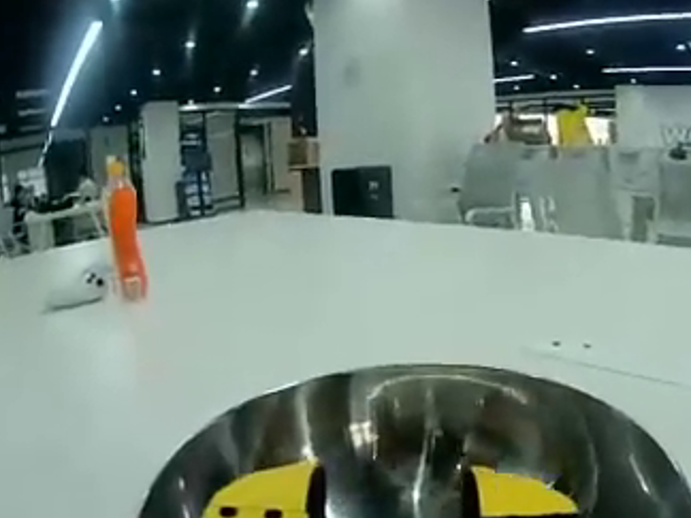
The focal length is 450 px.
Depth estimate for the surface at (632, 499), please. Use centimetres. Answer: approx. 11.8 cm
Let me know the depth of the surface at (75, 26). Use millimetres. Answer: approx. 3556 mm
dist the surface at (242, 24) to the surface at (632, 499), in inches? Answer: approx. 201.7 in
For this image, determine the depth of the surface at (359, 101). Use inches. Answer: approx. 124.2 in
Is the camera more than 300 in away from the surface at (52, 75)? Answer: no
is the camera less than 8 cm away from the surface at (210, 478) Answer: no
